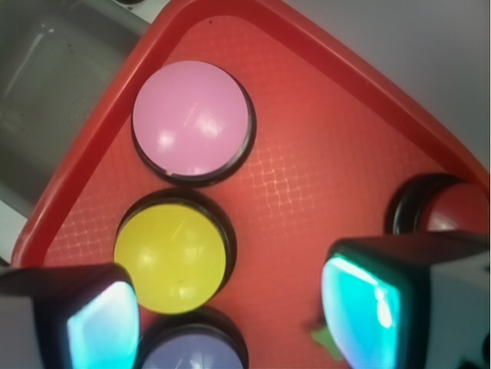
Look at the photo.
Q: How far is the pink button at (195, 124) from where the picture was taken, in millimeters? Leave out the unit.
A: 154
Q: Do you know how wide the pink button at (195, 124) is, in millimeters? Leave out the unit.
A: 76
